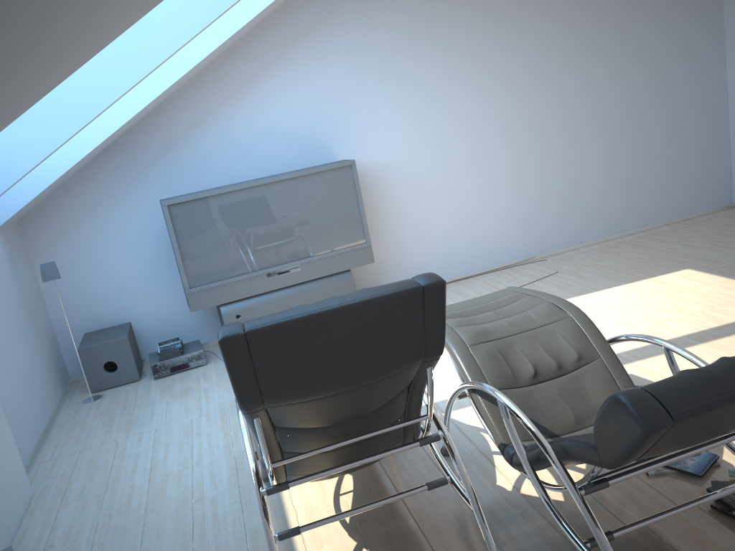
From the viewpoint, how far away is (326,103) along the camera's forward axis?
587 centimetres

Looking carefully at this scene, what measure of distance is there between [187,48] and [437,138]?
250cm

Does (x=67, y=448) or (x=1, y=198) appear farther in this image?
(x=1, y=198)

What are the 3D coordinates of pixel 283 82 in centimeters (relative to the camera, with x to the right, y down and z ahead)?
(-76, -174, 574)

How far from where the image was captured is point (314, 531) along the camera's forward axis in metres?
2.94

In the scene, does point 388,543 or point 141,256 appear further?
point 141,256

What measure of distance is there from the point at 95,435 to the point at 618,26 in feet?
20.1

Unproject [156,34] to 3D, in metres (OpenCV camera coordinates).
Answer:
(-1.17, -1.33, 3.51)

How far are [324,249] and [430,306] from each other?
366 centimetres

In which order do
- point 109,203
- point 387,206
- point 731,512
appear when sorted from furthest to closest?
point 387,206, point 109,203, point 731,512

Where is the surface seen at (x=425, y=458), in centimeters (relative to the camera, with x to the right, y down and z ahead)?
(31, 97, 337)

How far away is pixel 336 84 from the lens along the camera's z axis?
5863mm

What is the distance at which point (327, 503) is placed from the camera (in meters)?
3.15

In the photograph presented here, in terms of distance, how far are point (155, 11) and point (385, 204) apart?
312 cm

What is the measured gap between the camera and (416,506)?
2.98m

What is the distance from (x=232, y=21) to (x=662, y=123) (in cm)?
466

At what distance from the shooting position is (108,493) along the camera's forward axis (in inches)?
144

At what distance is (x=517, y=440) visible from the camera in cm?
241

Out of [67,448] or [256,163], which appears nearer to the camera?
[67,448]

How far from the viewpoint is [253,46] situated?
5611mm

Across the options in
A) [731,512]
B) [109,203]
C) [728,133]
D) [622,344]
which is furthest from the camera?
[728,133]

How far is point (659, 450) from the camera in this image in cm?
180

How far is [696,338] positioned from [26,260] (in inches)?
203
